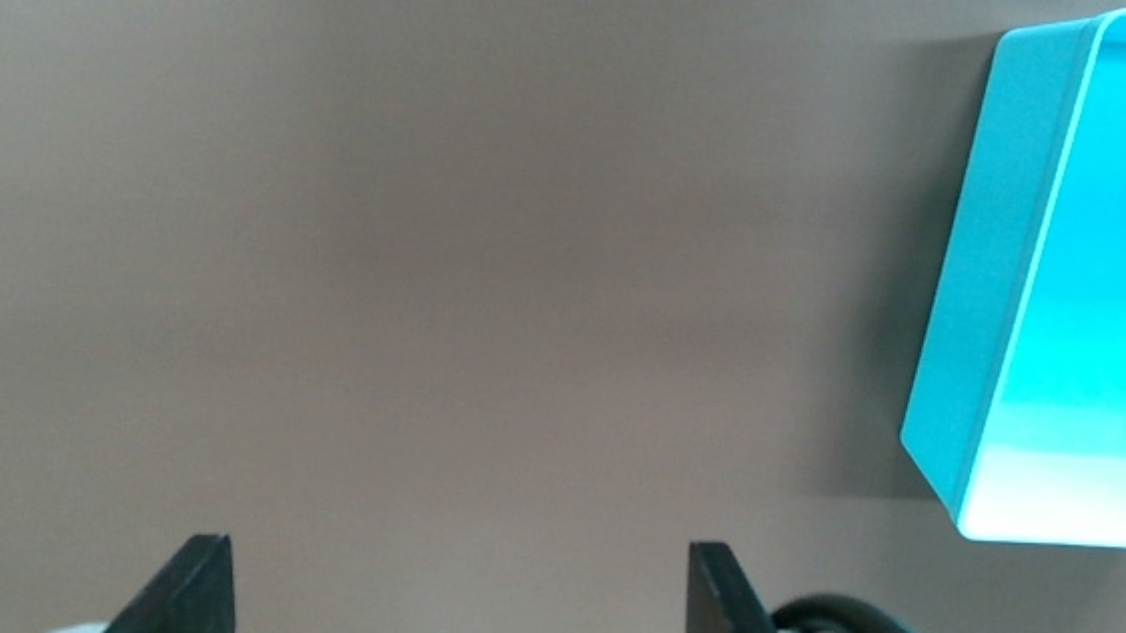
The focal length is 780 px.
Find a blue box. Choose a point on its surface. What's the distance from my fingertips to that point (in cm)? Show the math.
Where the fingertips would meet: pixel (466, 555), depth ≈ 16.4 cm
Blue box: pixel (1026, 431), depth ≈ 57.7 cm
Ahead = object depth - fingertip depth = 57.7 - 16.4 = 41.3 cm
Right of the fingertips ≈ 39.3 cm
Down from the fingertips ≈ 5.9 cm
Total distance = sqrt(ahead^2 + right^2 + down^2) = sqrt(41.3^2 + 39.3^2 + 5.9^2) = 57.3 cm
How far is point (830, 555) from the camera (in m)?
0.605
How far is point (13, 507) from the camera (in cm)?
58.5
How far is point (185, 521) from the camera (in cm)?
59.1
